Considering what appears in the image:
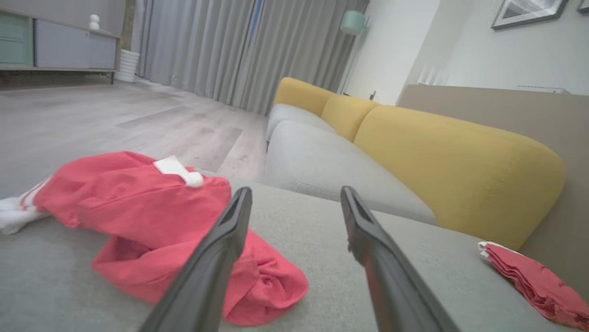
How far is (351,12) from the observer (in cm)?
271.6

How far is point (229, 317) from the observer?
18.0 centimetres

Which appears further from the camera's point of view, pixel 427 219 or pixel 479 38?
pixel 479 38

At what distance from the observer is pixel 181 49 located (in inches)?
123.11

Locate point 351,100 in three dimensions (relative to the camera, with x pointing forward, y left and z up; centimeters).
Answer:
(199.3, -50.3, 67.2)

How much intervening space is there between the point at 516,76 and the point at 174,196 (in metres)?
1.799

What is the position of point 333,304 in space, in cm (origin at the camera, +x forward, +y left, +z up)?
(22.8, -4.0, -13.0)

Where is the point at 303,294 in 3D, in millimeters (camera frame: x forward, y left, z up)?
(210, -8, -110)

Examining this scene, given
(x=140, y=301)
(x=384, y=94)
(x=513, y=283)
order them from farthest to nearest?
(x=384, y=94) → (x=513, y=283) → (x=140, y=301)

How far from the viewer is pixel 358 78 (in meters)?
2.813

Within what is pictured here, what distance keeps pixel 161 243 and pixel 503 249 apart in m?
0.583

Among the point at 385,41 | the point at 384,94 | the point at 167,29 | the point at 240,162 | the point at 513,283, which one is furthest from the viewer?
the point at 167,29

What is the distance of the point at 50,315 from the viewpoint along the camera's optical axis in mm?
146

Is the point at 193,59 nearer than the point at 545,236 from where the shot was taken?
No

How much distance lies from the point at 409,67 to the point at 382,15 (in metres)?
1.286

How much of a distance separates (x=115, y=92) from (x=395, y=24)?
2.793 m

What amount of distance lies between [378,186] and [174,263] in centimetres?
70.8

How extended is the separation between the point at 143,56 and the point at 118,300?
3955 mm

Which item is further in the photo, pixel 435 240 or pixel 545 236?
pixel 545 236

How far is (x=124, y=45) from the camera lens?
2.492 m

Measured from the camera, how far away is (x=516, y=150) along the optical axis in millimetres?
654

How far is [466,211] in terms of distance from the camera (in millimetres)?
724

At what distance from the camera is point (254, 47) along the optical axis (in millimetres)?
3221
